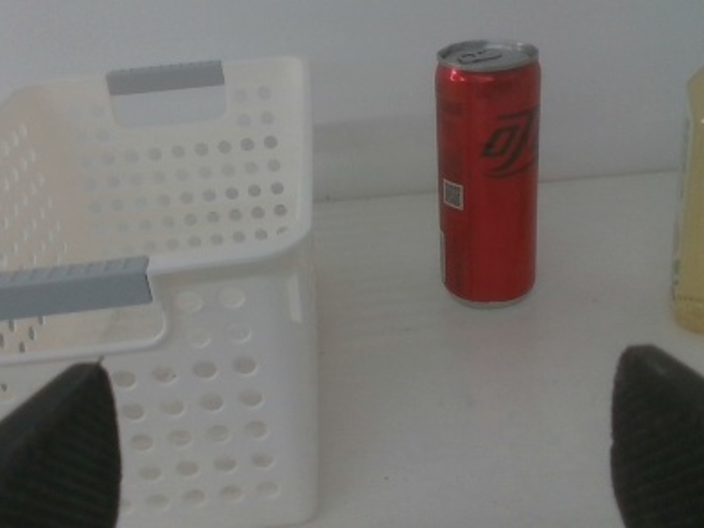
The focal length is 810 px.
Prompt: What width must the gripper clear to close on the red can at (489,69) (inches)?
Response: 2.1 in

Prompt: Measure longest side of the red can at (489,69). [inches]
Response: 6.1 in

Prompt: Compute the depth of the red can at (489,69) in camera coordinates. [inches]
Response: 16.1 in

